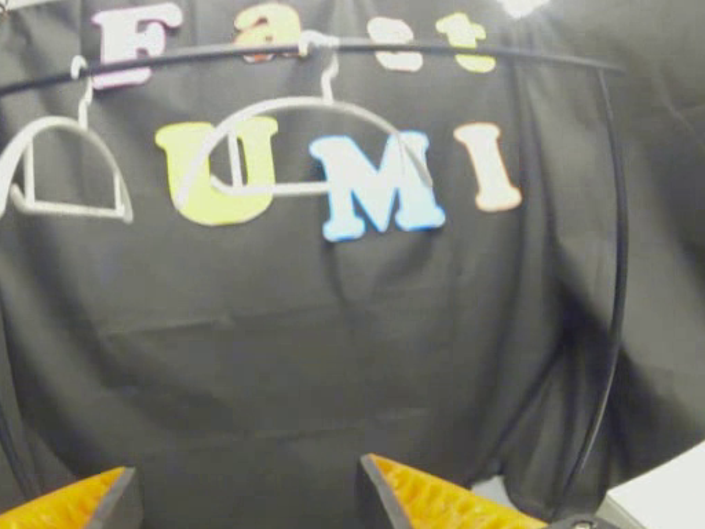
Q1. how far is the spot at pixel (298, 466) from the spot at pixel (523, 408) in real life
Report lengths in millimeters.
A1. 858 millimeters

Q2. how far is the spot at pixel (171, 343) from the spot at pixel (274, 94) in real life
Report lengths in millimeters.
A2. 812 millimeters

Q3. how far is the spot at pixel (470, 177) from the spot at pixel (379, 310) in real life
Report lengths in millimeters.
A3. 538 millimeters

Q4. Between the spot at pixel (351, 331) and the spot at pixel (171, 343), which is nearer the lens?
A4. the spot at pixel (171, 343)

Q5. Range to the spot at pixel (274, 94) in millimeters?
A5. 1132 millimeters

Q6. the spot at pixel (523, 408) or the spot at pixel (298, 466) nearer to camera
A6. the spot at pixel (298, 466)

Q7. What depth does the camera see the spot at pixel (470, 177) at in millimeters?
A7. 1297 millimeters

